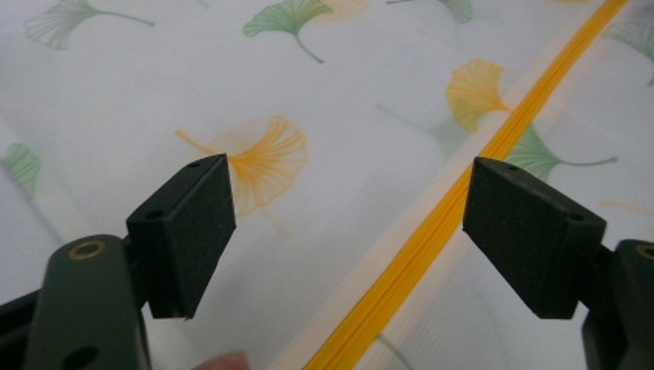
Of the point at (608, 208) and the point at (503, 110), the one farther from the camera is the point at (503, 110).
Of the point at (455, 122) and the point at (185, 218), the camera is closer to the point at (185, 218).
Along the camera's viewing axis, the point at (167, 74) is 170 mm out.
